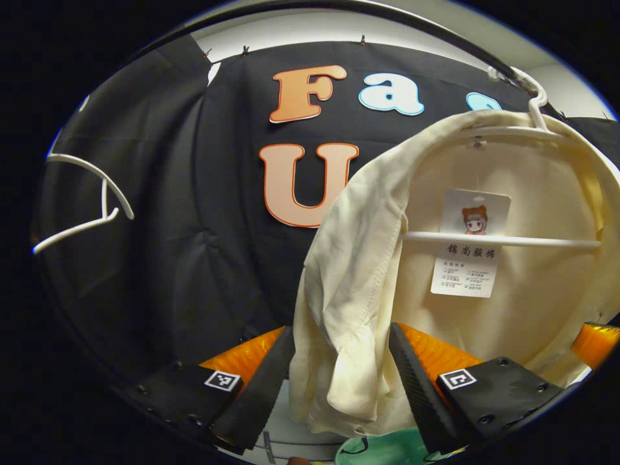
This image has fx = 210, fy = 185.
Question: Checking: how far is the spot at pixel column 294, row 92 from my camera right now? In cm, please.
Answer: around 66.0 centimeters

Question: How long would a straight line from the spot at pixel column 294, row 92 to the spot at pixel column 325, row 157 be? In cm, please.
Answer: around 37.3 centimeters

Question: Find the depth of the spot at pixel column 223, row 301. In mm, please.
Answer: around 770 millimeters

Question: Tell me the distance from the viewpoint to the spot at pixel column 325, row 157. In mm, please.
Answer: around 673 millimeters

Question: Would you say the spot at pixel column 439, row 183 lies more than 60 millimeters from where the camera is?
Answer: yes

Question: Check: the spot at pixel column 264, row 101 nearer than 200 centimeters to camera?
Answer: yes

